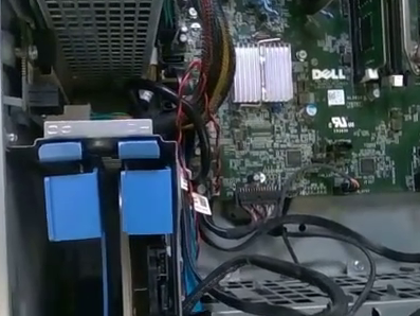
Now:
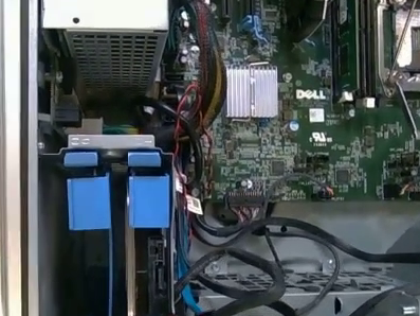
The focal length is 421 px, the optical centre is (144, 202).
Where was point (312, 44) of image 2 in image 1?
[329, 15]
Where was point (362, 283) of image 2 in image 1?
[399, 289]
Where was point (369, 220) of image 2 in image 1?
[398, 214]
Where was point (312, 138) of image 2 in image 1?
[332, 123]
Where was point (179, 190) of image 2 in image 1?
[184, 187]
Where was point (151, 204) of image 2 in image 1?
[149, 203]
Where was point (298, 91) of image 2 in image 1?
[315, 71]
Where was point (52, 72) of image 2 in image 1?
[23, 46]
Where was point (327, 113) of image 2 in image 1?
[348, 95]
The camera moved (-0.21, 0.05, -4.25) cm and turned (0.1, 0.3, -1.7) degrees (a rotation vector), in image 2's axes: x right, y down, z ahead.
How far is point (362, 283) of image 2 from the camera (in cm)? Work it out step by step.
In image 1: (399, 289)
Lens distortion: small
With the camera's turn undone = (399, 289) rotated by (-0.1, -0.3, 1.7) degrees = (393, 297)
Disparity in x = 393 − 362 = 31 px
Pixels from centre = 393 − 144 = 249 px
Depth = (focal length × move right − pixels from centre × move ahead) / disparity = (421 × (-0.21) − 249 × (-4.25)) / 31 = (-88.41 − (-1058.25)) / 31 = 969.84 / 31 = 31.3 cm
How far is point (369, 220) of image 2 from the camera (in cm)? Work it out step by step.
In image 1: (398, 214)
Lens distortion: small
With the camera's turn undone = (398, 214) rotated by (-0.1, -0.3, 1.7) degrees = (395, 222)
Disparity in x = 395 − 369 = 26 px
Pixels from centre = 395 − 144 = 251 px
Depth = (focal length × move right − pixels from centre × move ahead) / disparity = (421 × (-0.21) − 251 × (-4.25)) / 26 = (-88.41 − (-1066.75)) / 26 = 978.34 / 26 = 37.6 cm
